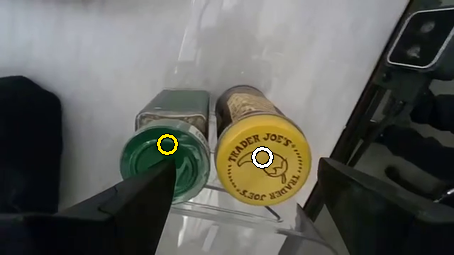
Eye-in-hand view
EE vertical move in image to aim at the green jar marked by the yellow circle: up
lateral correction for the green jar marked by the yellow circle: left
